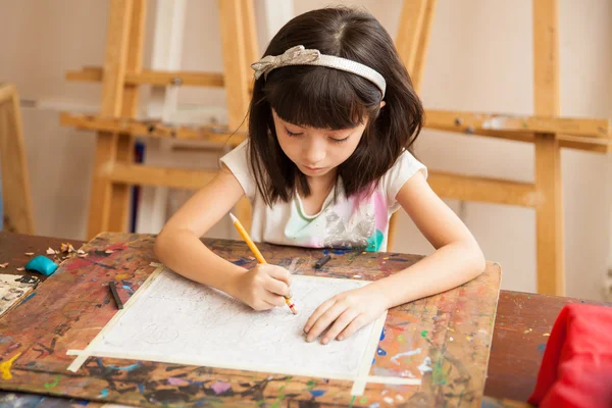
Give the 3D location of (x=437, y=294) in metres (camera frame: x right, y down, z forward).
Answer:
(0.21, 0.15, 1.12)

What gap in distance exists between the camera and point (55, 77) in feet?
8.81

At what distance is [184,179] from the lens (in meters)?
2.19

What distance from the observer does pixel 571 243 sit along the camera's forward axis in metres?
2.31

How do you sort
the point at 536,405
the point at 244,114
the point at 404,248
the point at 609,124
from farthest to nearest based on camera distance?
the point at 404,248
the point at 244,114
the point at 609,124
the point at 536,405

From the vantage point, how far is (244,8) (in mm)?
2090

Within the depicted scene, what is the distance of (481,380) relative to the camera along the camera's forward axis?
2.85 ft

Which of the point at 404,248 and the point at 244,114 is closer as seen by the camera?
the point at 244,114

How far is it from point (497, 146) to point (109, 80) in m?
1.29

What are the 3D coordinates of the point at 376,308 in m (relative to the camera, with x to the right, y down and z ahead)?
(0.11, 0.16, 1.05)

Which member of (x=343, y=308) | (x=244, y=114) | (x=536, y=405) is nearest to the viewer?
(x=536, y=405)

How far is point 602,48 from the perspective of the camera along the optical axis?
2111 millimetres

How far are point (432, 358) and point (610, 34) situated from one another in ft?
5.18

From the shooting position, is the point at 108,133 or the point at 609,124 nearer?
the point at 609,124

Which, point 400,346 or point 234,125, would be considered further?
point 234,125

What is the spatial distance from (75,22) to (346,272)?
1.87m

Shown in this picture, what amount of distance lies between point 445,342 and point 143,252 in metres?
0.62

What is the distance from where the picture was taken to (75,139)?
8.97ft

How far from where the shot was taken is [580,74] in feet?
7.05

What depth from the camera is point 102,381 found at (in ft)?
2.89

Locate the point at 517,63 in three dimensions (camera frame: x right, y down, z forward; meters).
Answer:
(0.67, -0.44, 2.18)

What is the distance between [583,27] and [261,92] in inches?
49.7

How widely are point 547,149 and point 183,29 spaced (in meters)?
1.29
